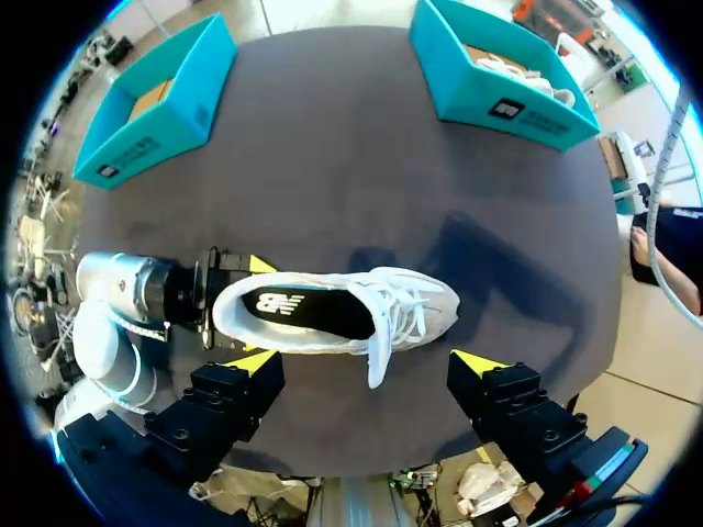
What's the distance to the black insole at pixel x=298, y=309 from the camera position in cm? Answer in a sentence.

That's 26.9 centimetres.

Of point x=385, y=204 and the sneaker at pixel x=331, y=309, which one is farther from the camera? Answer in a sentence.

Point x=385, y=204 is more distant.

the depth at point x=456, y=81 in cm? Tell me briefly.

Close to 23.0 centimetres.

